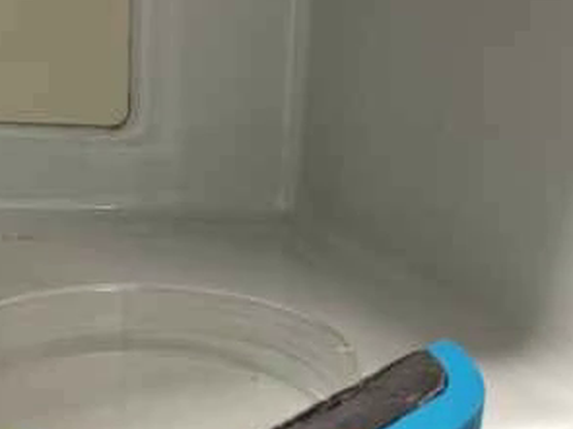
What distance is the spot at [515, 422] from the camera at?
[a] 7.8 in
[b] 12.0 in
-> a
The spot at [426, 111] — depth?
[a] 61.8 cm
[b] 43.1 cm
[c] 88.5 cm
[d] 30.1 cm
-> d
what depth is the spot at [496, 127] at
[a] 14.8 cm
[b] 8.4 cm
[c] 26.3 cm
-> c
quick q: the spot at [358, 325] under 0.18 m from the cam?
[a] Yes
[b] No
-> b
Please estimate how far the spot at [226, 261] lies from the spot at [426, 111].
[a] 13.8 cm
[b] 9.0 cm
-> b
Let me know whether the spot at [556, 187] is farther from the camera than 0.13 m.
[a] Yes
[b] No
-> a
